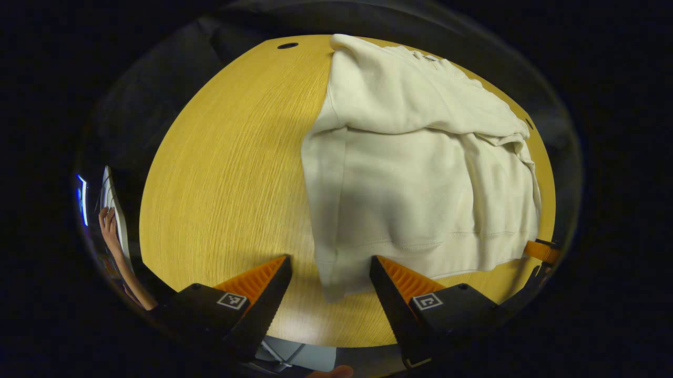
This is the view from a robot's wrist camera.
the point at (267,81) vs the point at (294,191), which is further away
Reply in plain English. From the camera's viewpoint, the farther of the point at (267,81) and the point at (294,191) is the point at (267,81).
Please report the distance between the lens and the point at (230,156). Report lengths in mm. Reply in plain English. From the viewpoint of this photo, the point at (230,156) is 165 mm away.
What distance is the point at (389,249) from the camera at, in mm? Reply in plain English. The photo places the point at (389,249) at a depth of 150 mm.
